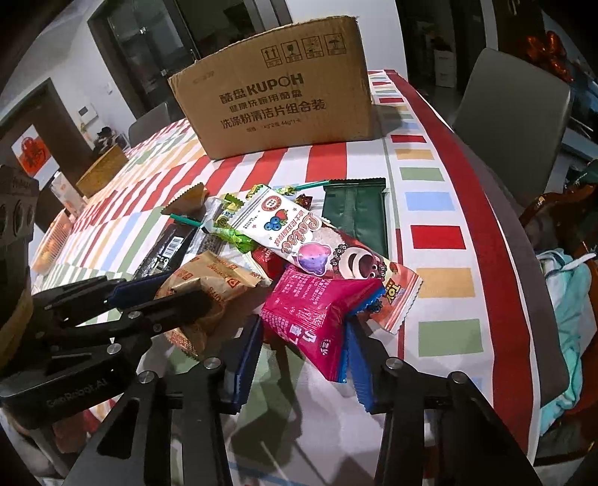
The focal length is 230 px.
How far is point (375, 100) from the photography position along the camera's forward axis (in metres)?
0.311

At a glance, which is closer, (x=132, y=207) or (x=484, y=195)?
(x=484, y=195)

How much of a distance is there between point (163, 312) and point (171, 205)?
0.131 metres

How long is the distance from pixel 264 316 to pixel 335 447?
0.261 feet

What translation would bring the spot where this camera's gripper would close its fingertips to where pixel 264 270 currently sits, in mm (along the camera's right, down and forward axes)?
(-26, -28, 22)

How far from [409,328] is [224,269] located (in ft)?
0.388

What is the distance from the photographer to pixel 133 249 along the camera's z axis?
242 mm

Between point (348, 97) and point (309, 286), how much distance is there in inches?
7.81

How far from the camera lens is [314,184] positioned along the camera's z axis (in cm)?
20.0

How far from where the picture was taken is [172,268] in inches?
7.25

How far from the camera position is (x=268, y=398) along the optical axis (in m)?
0.112

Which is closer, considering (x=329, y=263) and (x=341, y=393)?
(x=341, y=393)

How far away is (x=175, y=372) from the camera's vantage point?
0.132 meters

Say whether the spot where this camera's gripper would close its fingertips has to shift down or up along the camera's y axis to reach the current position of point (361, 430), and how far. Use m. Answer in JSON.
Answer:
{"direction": "down", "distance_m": 0.051}

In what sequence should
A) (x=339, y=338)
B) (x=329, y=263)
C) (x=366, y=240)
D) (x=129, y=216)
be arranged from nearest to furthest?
(x=339, y=338) → (x=329, y=263) → (x=366, y=240) → (x=129, y=216)

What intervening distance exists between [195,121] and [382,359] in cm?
32.2

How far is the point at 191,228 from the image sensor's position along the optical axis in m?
0.202

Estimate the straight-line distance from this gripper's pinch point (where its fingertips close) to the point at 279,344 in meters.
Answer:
0.022

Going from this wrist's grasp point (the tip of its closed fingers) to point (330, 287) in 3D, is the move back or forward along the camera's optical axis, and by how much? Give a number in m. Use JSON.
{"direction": "back", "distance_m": 0.027}

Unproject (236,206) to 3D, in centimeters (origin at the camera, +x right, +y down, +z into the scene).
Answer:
(-5.7, -4.4, 19.0)

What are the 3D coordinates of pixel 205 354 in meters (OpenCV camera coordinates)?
(-0.066, 0.066, 0.137)

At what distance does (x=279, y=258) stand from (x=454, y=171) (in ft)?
0.602

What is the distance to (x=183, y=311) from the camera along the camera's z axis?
11.6 cm

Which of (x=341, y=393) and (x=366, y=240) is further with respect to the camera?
(x=366, y=240)

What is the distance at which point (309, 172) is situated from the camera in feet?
0.731

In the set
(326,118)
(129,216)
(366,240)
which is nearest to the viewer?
(366,240)

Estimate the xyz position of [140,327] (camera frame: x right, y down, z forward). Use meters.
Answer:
(-0.076, 0.033, 0.085)
